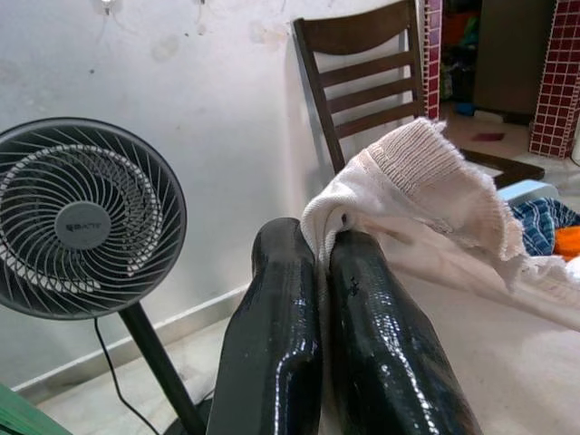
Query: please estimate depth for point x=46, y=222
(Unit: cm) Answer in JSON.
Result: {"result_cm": 44.9}
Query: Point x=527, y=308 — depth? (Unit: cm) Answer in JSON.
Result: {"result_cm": 10.4}
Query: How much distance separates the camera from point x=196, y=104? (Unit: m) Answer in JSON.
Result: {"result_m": 0.943}
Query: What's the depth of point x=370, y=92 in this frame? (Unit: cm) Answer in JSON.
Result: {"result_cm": 107.8}
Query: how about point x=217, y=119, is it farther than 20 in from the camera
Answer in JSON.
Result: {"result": true}
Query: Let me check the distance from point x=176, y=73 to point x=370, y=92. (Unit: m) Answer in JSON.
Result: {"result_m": 0.552}
